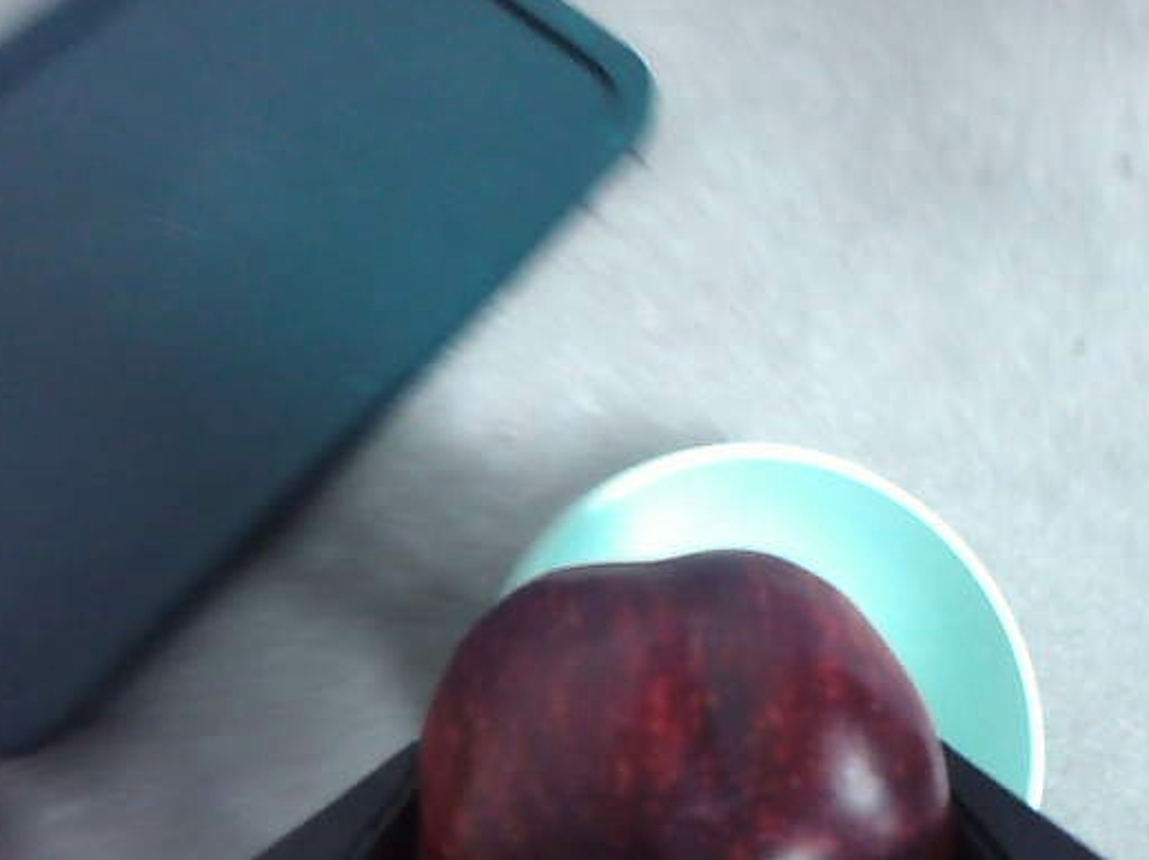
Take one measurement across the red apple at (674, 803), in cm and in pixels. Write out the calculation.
True size ≈ 5.3 cm
Edge pixels: (422, 803), (948, 803)
Size in the image = 948 − 422 = 526 px
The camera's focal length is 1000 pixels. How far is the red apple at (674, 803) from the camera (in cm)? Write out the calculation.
Distance from the camera = focal length × true size ÷ size in the image = 1000 × 5.3 ÷ 526 = 10.1 cm
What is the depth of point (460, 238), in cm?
29.6
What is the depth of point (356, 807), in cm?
10.3
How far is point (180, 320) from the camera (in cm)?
27.7
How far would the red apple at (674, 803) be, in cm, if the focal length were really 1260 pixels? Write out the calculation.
Distance from the camera = focal length × true size ÷ size in the image = 1260 × 5.3 ÷ 526 = 12.7 cm
